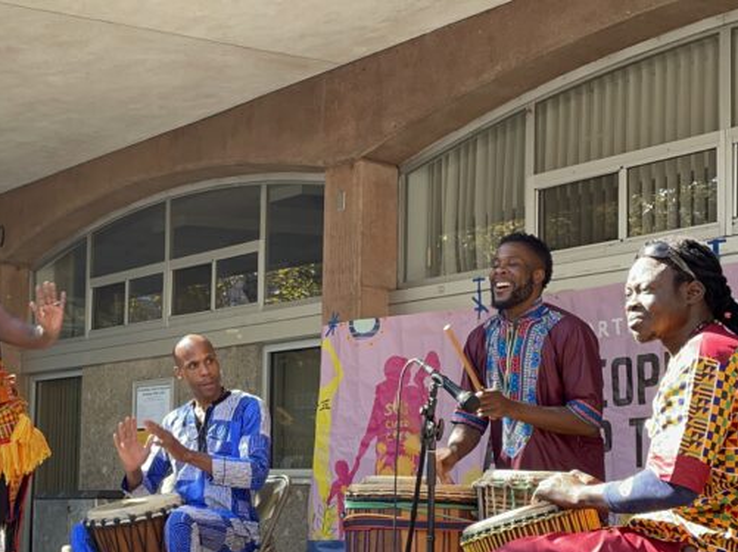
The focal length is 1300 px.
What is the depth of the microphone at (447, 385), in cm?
400.4
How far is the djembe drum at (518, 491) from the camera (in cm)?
419.9
